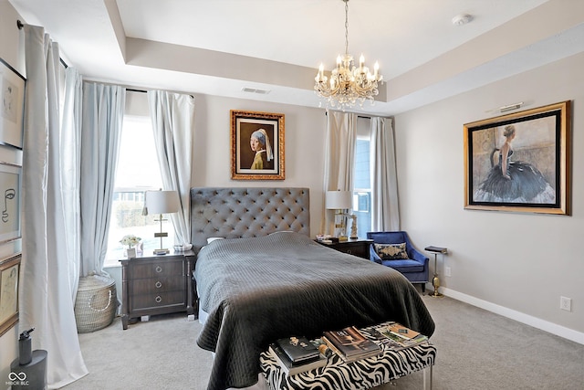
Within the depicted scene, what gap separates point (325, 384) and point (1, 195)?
7.38 ft

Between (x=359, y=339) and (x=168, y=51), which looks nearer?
(x=359, y=339)

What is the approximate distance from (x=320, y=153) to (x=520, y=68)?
256cm

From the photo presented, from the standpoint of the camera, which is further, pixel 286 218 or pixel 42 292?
pixel 286 218

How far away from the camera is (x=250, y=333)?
76.1 inches

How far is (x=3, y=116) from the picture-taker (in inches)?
75.1

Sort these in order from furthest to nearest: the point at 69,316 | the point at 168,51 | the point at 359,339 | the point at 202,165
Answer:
the point at 202,165, the point at 168,51, the point at 69,316, the point at 359,339

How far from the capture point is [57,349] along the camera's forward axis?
2314 millimetres

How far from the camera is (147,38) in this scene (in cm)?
321

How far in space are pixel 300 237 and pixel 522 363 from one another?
2434 millimetres

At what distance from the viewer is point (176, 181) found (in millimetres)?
3818

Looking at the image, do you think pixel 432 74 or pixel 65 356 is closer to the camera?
pixel 65 356

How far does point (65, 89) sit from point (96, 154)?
2.38 feet

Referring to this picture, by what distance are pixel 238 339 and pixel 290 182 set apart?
9.36 ft

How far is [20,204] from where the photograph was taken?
2.13 metres

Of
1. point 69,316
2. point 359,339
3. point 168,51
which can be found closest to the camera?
point 359,339

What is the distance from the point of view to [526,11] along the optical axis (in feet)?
8.87

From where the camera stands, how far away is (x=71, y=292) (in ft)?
9.02

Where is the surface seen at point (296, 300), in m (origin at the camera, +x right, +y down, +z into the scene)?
(0.03, 0.72, 2.12)

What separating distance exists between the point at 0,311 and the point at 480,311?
14.6 ft

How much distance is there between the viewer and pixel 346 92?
2631mm

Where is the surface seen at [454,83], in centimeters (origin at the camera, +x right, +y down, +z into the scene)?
(193, -132, 366)

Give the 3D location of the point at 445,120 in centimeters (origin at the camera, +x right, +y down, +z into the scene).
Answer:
(212, -103, 427)
